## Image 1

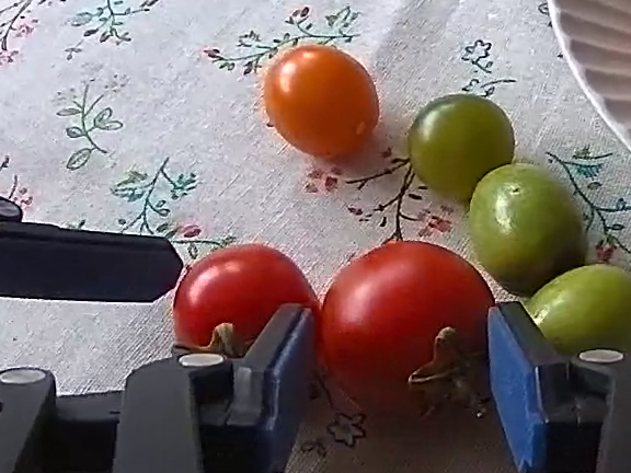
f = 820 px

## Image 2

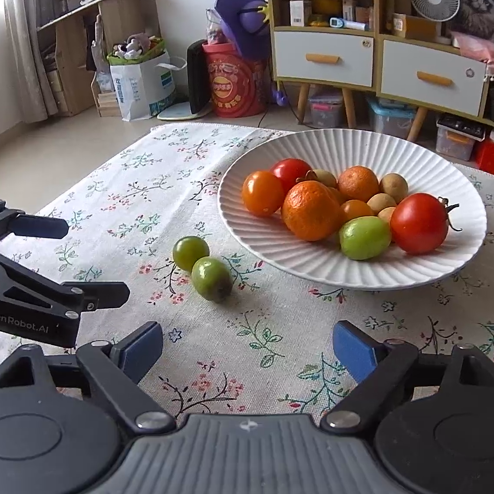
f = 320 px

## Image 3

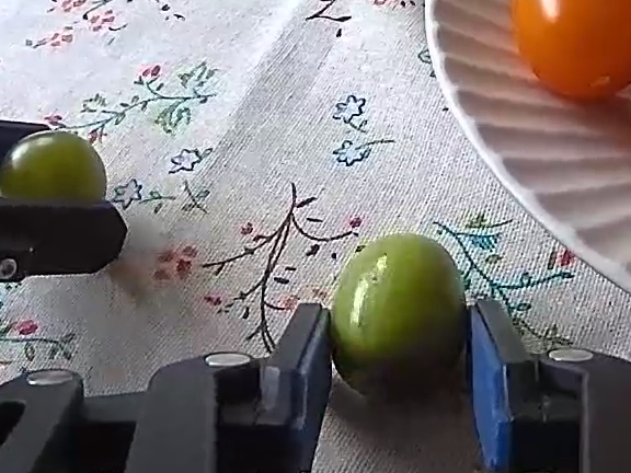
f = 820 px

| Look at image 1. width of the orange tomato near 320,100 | 0.037 m |
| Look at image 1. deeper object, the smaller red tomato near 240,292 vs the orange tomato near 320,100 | the orange tomato |
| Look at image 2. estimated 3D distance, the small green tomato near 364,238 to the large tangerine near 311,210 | 0.038 m |
